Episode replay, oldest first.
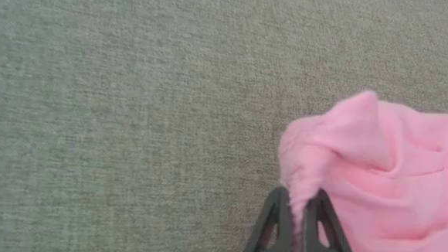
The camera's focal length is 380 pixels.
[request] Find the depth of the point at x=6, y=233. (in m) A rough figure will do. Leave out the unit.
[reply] 0.13
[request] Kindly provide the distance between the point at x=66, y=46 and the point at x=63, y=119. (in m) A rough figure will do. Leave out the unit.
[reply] 0.03
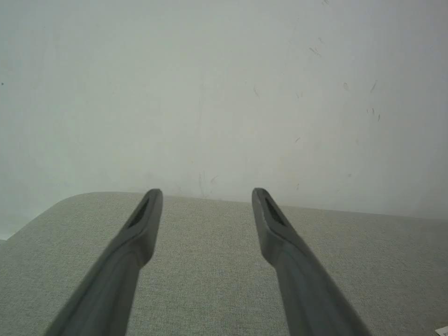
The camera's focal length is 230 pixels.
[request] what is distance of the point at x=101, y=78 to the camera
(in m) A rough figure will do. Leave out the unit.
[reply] 0.53
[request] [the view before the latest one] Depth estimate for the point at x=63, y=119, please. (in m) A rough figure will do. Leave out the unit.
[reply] 0.15
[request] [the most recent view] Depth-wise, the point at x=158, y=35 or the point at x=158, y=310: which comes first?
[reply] point at x=158, y=310
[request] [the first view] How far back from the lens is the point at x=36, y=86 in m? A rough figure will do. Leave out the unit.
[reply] 0.16
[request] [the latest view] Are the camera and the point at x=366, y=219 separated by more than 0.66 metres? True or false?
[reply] false
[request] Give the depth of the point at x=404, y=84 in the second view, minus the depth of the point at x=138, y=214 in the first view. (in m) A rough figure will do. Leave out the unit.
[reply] 0.37
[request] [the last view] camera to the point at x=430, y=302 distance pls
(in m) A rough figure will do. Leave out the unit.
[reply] 0.27
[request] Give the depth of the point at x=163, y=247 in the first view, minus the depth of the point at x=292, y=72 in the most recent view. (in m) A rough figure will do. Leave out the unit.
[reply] -0.37
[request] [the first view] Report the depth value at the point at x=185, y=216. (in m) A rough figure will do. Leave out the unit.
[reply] 0.15
